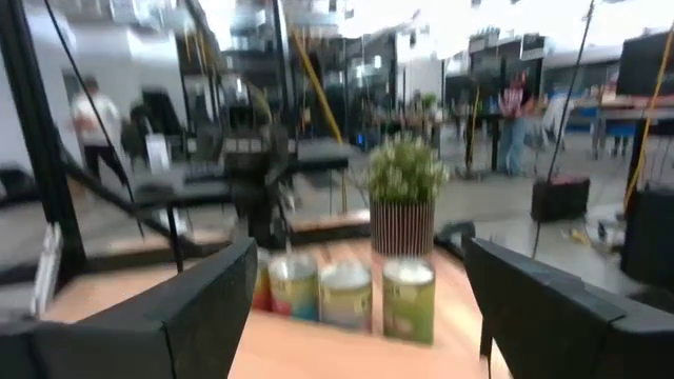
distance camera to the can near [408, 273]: 0.418 metres.
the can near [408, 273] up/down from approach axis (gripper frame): Down: 0.186 metres.
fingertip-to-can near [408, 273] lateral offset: Right: 0.079 metres.
